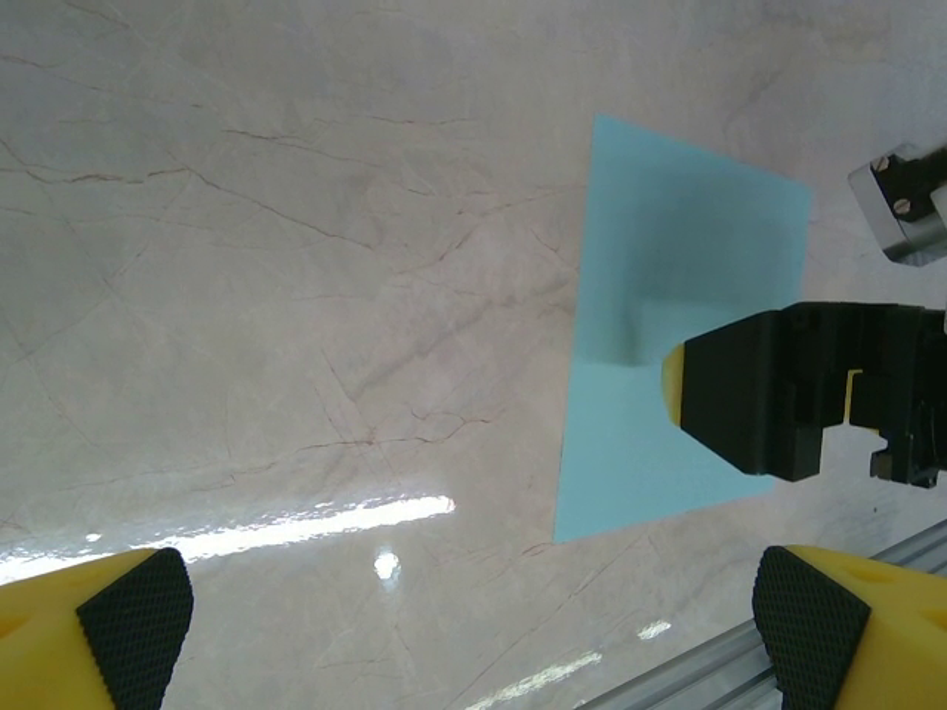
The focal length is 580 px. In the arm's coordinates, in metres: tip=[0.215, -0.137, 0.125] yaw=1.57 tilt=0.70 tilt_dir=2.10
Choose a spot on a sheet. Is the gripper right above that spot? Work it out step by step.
Sheet: pixel (651, 283)
Spot straight below the gripper: (260, 435)
Error right in the picture ≈ 0.186 m
Error up in the picture ≈ 0.046 m
Picture right, in the arm's axes = (cos(yaw), sin(yaw)) = (cos(1.57), sin(1.57)) = (0.001, 1.000)
Picture up, in the arm's axes = (-sin(yaw), cos(yaw)) = (-1.000, 0.001)
Move = error right × picture right + error up × picture up = 0.186 × (0.001, 1.000) + 0.046 × (-1.000, 0.001) = (-0.046, 0.186) m
Goal = tip + move = (0.215, -0.137) + (-0.046, 0.186) = (0.169, 0.049) m
Length of the move = √((-0.046)² + 0.186²) = 0.192 m
Lined up (within 0.02 m)? 0.192 ≥ 0.02, so no
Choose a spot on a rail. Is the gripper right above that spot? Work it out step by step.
Rail: pixel (710, 670)
Spot straight below the gripper: (260, 435)
Error right in the picture ≈ 0.267 m
Error up in the picture ≈ -0.197 m
Picture right, in the arm's axes = (cos(yaw), sin(yaw)) = (cos(1.57), sin(1.57)) = (0.001, 1.000)
Picture up, in the arm's axes = (-sin(yaw), cos(yaw)) = (-1.000, 0.001)
Move = error right × picture right + error up × picture up = 0.267 × (0.001, 1.000) + (-0.197) × (-1.000, 0.001) = (0.197, 0.267) m
Goal = tip + move = (0.215, -0.137) + (0.197, 0.267) = (0.412, 0.130) m
Length of the move = √(0.197² + 0.267²) = 0.332 m
Lined up (within 0.02 m)? 0.332 ≥ 0.02, so no
